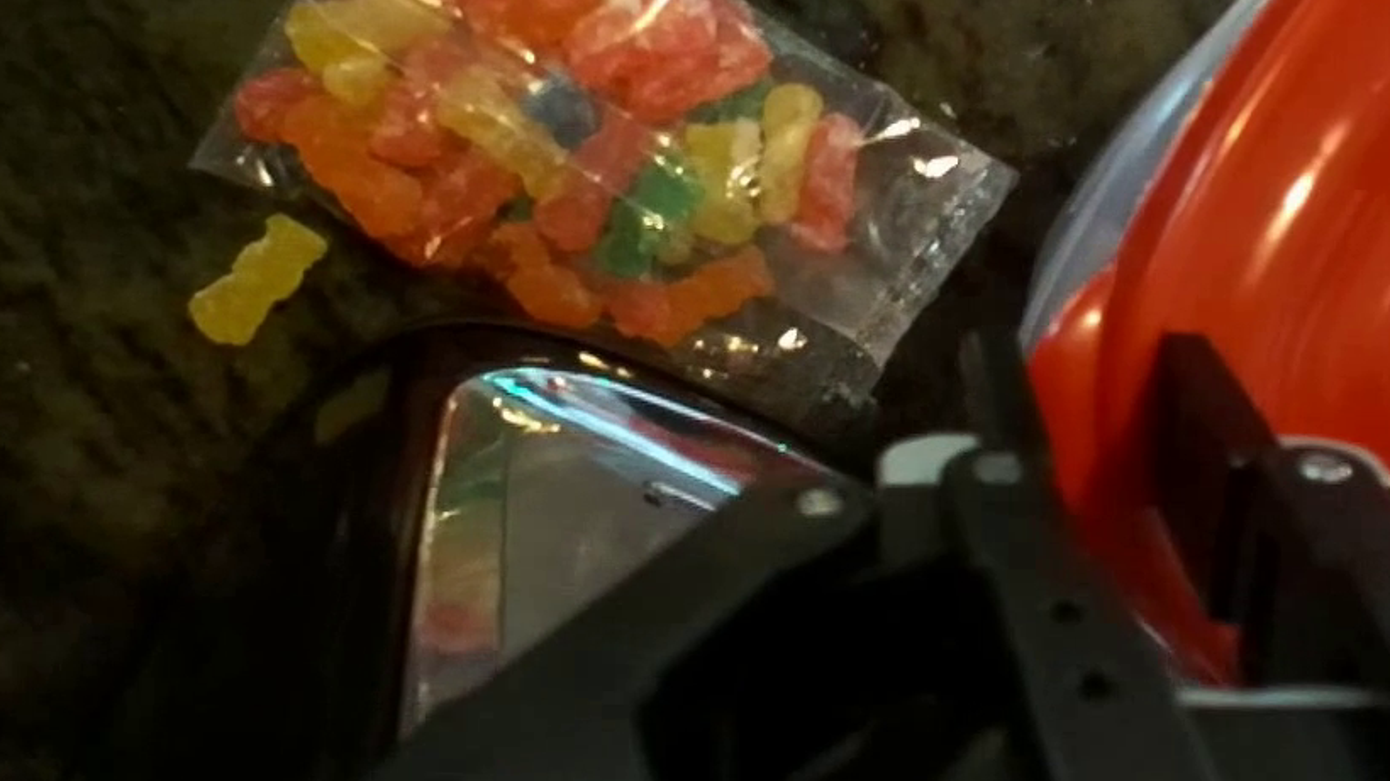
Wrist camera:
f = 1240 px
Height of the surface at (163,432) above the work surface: 0.0 cm
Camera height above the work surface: 26.5 cm
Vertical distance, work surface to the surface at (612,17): 1.8 cm
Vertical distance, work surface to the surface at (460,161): 1.8 cm
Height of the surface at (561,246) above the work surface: 1.7 cm
